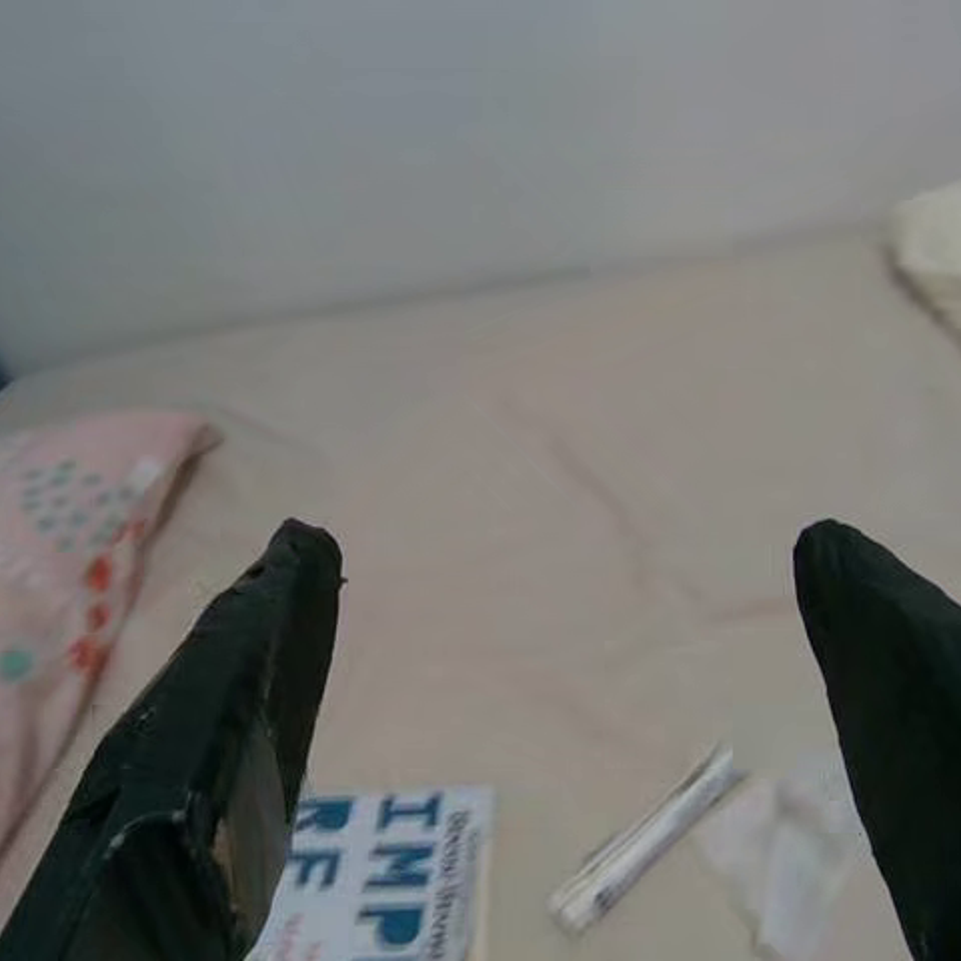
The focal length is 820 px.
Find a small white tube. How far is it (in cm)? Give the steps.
Pixel: (629, 851)
Edge pixels: (558, 923), (731, 753)
Size in the image = √((731 - 558)² + (923 - 753)²) = 243 px
True size ≈ 14.1 cm
Distance = focal length · true size / size in the image = 820 · 14.1 / 243 = 47.6 cm
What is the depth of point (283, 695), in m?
0.081
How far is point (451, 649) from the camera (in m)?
0.608
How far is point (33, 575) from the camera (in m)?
0.634
